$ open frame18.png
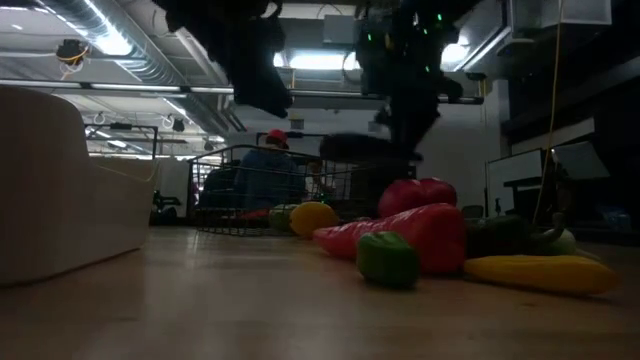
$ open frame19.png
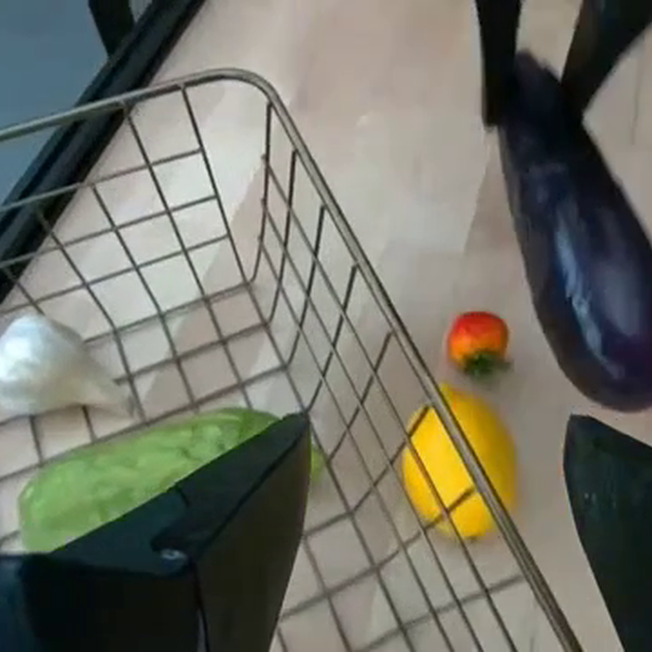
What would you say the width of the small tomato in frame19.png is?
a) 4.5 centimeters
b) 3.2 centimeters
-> b
